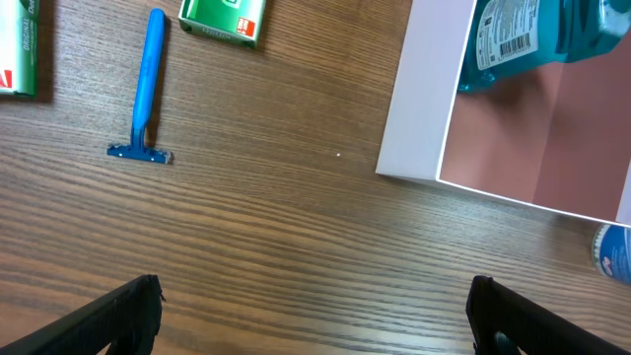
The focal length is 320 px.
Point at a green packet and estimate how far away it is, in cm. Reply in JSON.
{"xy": [227, 20], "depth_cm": 23.2}
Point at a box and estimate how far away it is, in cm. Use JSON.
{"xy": [525, 143], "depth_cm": 33.4}
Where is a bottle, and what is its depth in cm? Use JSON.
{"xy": [528, 34], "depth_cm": 22.1}
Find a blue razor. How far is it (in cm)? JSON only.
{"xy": [136, 152], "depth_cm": 23.9}
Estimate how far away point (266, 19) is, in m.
0.26
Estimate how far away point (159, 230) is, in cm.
25.4
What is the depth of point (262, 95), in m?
0.27
